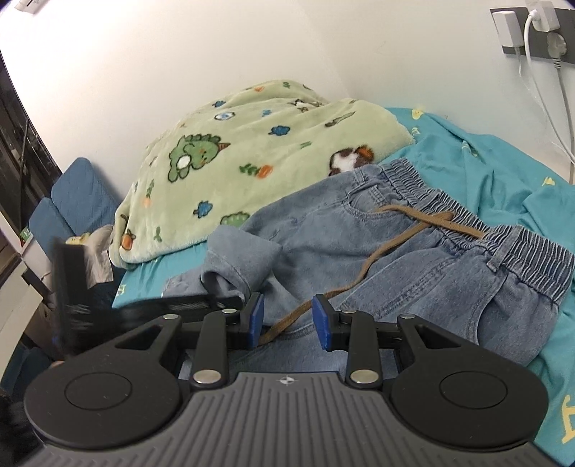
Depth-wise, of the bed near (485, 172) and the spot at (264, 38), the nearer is the bed near (485, 172).
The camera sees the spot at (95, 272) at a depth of 828 mm.
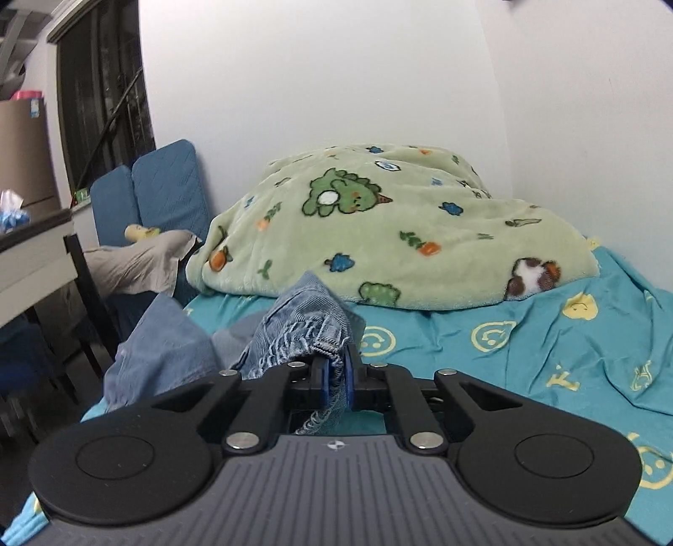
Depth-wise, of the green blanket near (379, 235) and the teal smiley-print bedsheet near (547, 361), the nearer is the teal smiley-print bedsheet.
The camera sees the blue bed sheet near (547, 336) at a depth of 344 mm.
